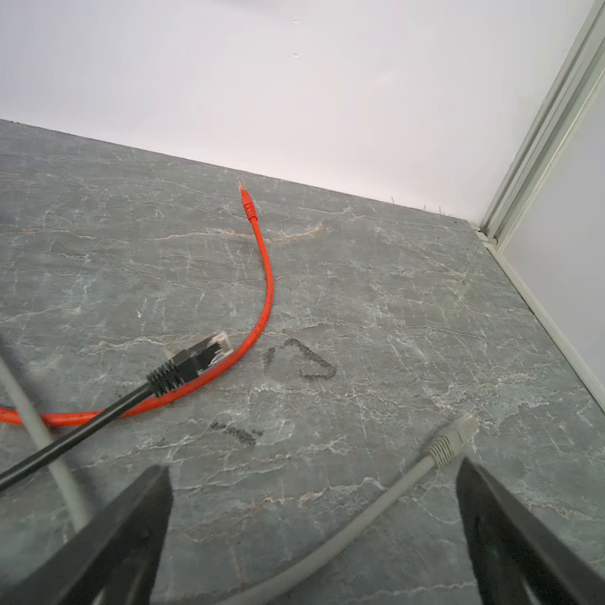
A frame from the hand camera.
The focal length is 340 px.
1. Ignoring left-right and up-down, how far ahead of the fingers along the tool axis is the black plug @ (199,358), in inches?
3.1 in.
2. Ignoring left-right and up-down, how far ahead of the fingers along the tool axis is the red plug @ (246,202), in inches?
10.6 in.
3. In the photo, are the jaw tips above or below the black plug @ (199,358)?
Below.
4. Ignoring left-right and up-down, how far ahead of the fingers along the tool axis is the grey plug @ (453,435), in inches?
3.1 in.
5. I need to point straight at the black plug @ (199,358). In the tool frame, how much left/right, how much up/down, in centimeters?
Left 5.7 cm and down 2.0 cm.
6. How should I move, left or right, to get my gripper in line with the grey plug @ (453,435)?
Right.
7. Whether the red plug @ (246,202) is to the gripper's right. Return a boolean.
False
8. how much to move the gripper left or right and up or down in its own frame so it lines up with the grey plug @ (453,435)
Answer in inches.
Right 3.3 in and down 2.9 in.
